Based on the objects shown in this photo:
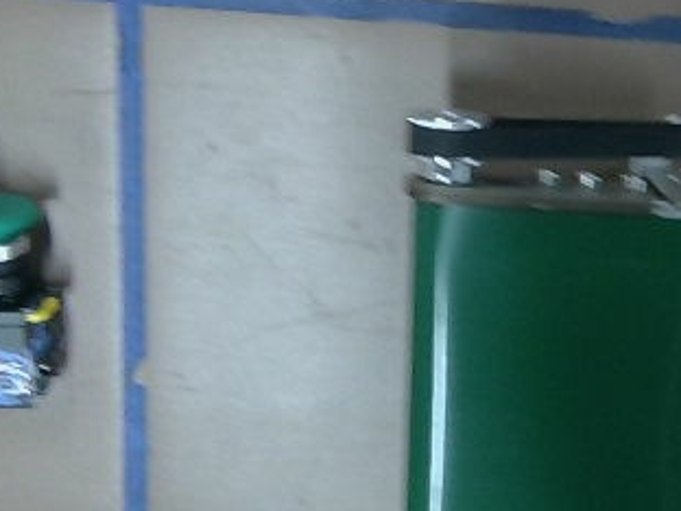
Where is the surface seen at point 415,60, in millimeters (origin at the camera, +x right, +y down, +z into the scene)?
(27, -70, 360)

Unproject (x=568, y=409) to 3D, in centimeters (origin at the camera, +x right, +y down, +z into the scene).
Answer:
(7.1, 4.8, 31.2)

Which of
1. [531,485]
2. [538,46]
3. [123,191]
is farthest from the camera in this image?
[123,191]

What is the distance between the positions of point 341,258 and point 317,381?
48 millimetres

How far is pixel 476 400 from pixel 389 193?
0.09 meters

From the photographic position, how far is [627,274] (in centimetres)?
30.0

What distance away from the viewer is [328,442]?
0.39 m

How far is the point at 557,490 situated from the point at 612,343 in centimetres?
5.1

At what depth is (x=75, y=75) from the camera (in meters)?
0.38

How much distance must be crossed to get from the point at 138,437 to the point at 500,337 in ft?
0.53

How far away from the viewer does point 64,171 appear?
387mm

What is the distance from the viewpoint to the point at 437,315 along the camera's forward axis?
313mm

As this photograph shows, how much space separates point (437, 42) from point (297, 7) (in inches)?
2.00

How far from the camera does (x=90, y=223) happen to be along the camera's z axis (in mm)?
390

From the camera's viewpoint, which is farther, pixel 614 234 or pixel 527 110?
pixel 527 110

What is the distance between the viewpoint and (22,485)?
41.4cm

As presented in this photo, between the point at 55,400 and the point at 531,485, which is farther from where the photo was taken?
the point at 55,400

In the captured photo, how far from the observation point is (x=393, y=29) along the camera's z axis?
0.36 metres

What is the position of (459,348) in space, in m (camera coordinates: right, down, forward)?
(0.037, 0.029, 0.313)

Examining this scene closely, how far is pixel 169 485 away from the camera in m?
0.41

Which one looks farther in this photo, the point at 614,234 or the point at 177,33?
the point at 177,33

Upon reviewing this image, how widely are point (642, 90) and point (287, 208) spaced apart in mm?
137

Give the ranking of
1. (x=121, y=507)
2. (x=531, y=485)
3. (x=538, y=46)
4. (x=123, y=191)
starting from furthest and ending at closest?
(x=121, y=507) > (x=123, y=191) > (x=538, y=46) > (x=531, y=485)
